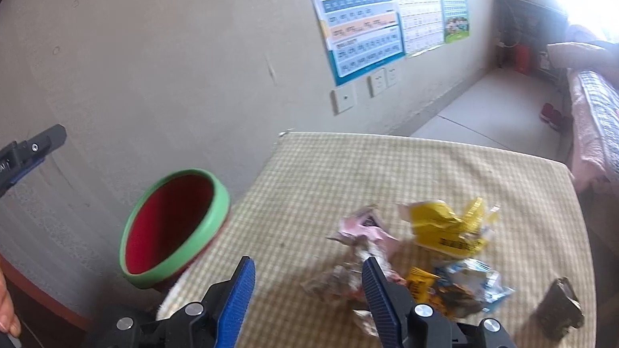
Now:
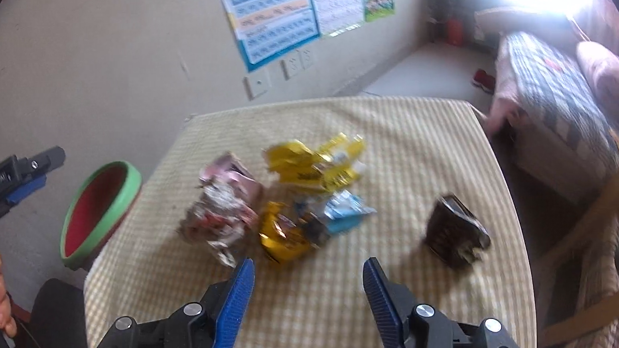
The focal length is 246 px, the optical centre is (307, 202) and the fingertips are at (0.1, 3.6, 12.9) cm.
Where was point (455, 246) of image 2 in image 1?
[558, 322]
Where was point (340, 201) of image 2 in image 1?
[492, 282]
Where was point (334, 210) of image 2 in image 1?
[489, 293]
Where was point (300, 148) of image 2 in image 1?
[446, 212]
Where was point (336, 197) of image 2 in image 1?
[489, 278]
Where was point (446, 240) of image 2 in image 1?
[553, 317]
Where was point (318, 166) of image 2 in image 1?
[464, 235]
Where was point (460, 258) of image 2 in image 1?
[558, 332]
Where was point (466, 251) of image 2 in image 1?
[564, 327]
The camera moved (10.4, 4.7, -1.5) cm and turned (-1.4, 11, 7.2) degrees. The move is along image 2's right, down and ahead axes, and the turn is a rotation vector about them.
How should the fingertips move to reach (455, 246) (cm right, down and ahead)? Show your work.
In image 1: (558, 322)
Lens distortion: too large to triangulate
Estimated depth ~ 17.7 cm
Right of the camera ~ 12.4 cm
Down from the camera ~ 3.6 cm
Offset = (right, down, depth) - fingertips = (12.4, 3.6, 17.7) - (0.1, 3.6, 12.9) = (12.3, 0.0, 4.8) cm
Between the fingers? no
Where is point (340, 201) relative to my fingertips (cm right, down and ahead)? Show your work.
In image 1: (492, 282)
Lens distortion: too large to triangulate
Estimated depth ~ 19.8 cm
Right of the camera = (x - centre x) * depth / focal length = (340 - 307) * 19.8 / 246 = 2.7 cm
Down from the camera = (y - centre y) * depth / focal length = (201 - 202) * 19.8 / 246 = -0.1 cm
Offset = (right, down, depth) - fingertips = (2.7, -0.1, 19.8) - (0.1, 3.6, 12.9) = (2.6, -3.7, 6.9) cm
Between the fingers? no
